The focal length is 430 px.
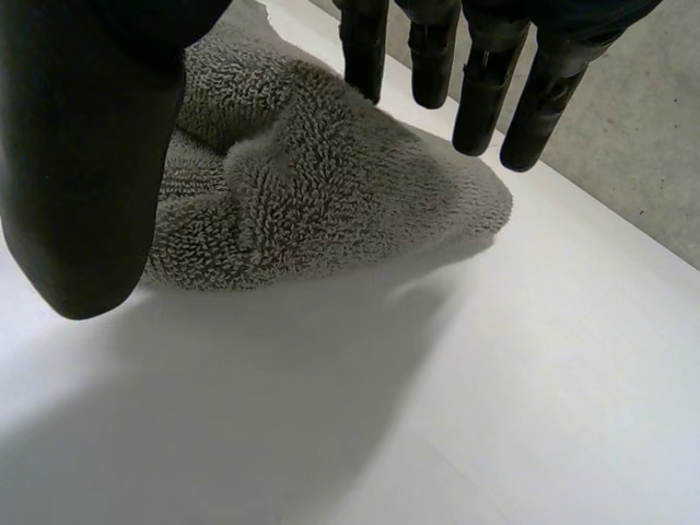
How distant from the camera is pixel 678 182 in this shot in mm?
522

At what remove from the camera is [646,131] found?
20.58 inches

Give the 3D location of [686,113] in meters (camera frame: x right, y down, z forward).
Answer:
(0.397, -0.170, 0.498)

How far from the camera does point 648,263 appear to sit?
442 millimetres

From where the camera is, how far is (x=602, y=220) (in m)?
0.503

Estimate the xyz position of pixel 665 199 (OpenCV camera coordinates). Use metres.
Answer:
(0.400, -0.074, 0.534)

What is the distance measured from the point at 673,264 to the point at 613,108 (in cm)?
20.3

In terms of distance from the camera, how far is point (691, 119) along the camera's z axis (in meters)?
0.498

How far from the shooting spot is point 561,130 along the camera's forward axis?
56.8 cm

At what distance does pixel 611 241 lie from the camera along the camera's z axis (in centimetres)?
45.3

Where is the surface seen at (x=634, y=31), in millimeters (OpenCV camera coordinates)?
(337, -266, 498)

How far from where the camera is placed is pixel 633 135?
0.531m

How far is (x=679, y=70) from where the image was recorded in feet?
1.605

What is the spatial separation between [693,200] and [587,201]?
0.122m
